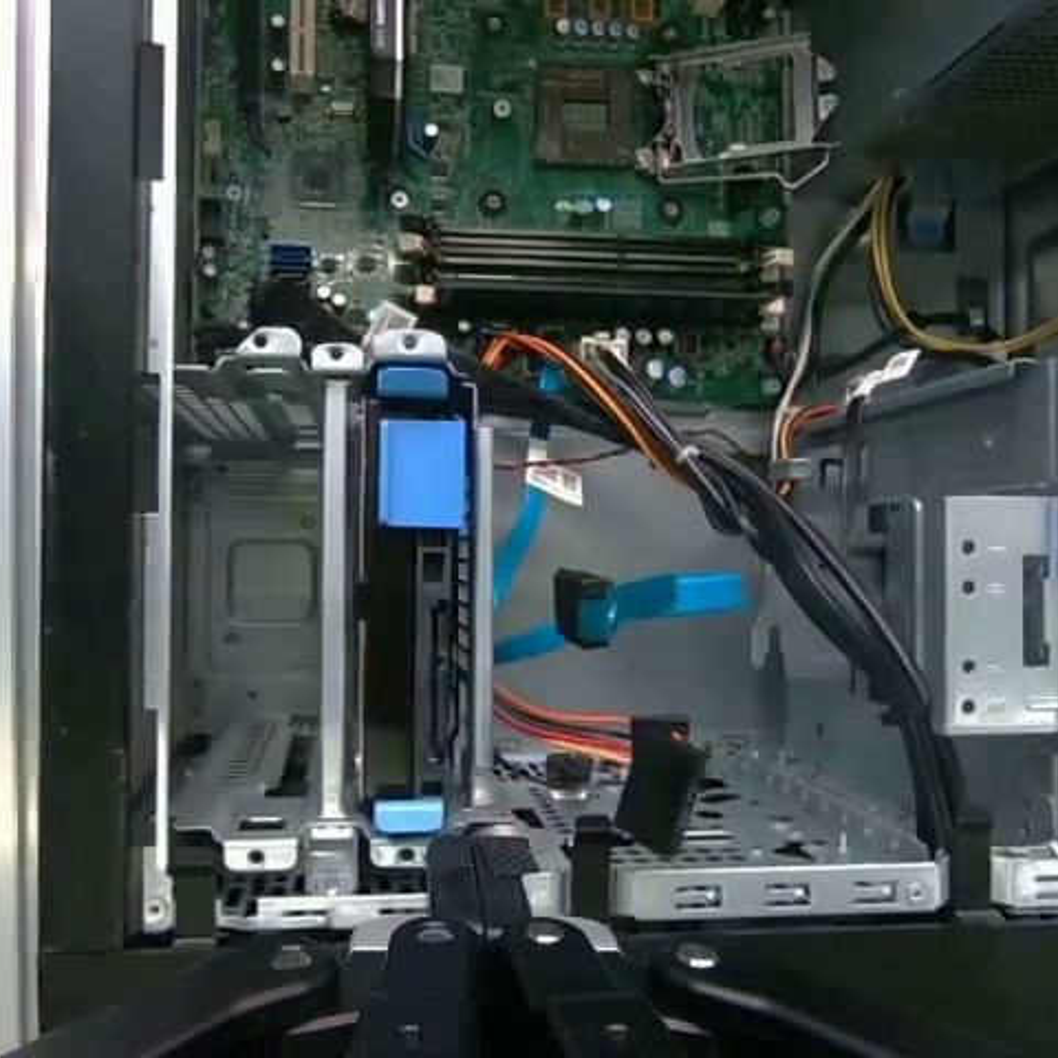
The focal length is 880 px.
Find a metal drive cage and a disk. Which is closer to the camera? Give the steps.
Metal drive cage: pixel (250, 598), depth ≈ 36.2 cm
Disk: pixel (419, 640), depth ≈ 21.7 cm
Depths: 21.7 < 36.2
Closer: disk
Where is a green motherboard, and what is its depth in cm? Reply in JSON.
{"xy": [556, 155], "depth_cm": 35.9}
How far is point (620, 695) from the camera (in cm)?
37.8
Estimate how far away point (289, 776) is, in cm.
26.8
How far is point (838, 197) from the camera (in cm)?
37.7
